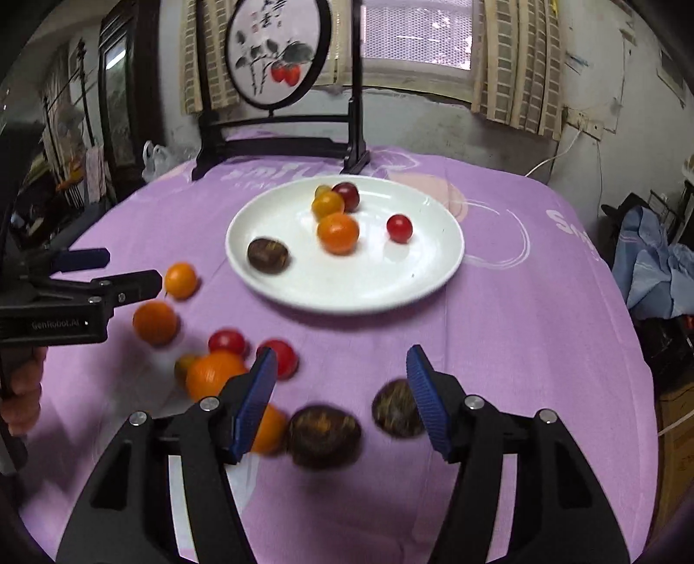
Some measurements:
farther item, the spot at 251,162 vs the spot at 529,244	the spot at 251,162
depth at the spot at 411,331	22 centimetres
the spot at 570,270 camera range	25 centimetres
